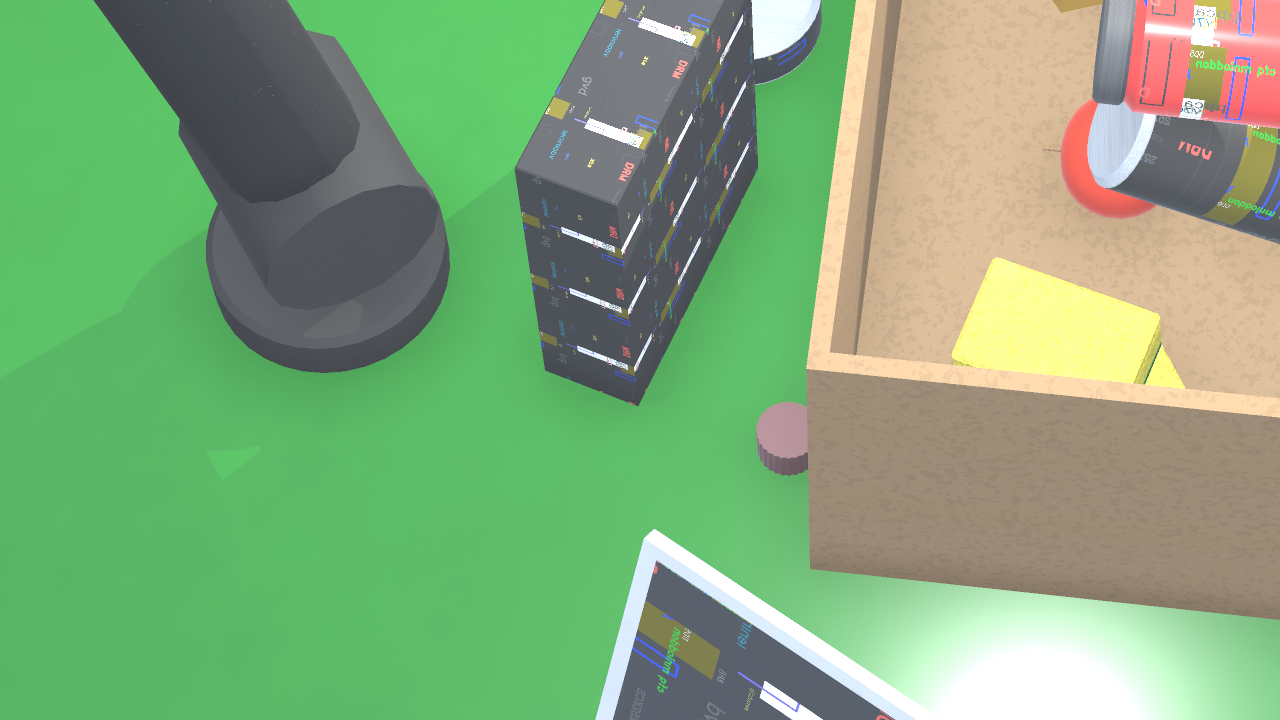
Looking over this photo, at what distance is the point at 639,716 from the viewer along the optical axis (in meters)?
1.784

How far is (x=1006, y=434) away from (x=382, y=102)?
1.530 feet

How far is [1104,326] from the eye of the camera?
1.886 m

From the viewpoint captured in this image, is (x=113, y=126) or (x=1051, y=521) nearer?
(x=1051, y=521)

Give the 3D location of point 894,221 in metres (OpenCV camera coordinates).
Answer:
(0.134, -0.073, 2.003)

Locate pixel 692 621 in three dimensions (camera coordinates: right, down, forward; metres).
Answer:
(0.024, 0.119, 1.724)

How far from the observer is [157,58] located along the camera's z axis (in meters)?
1.726

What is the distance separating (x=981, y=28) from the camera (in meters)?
2.056

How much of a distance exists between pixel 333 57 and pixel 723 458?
0.935 ft

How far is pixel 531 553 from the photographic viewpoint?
75.88 inches

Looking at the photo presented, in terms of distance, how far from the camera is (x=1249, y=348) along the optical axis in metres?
1.959

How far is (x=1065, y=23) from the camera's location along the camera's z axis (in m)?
2.055

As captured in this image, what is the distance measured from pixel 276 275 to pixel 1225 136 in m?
0.476

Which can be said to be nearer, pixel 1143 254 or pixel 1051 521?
pixel 1051 521

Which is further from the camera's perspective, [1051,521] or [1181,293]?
[1181,293]

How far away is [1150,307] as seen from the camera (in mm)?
1972

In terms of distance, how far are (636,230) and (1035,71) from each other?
0.316 meters

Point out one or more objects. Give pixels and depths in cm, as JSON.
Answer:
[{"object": "sponge", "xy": [1055, 329], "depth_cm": 189.0}]
